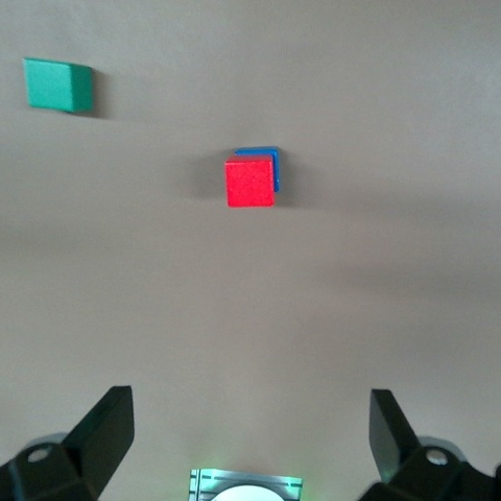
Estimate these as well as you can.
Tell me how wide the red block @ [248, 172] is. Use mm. 49 mm.
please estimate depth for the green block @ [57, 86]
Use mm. 429 mm.
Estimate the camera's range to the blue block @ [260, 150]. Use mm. 475 mm.
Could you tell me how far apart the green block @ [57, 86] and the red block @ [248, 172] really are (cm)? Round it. 23 cm.
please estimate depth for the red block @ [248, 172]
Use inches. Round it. 16 in.
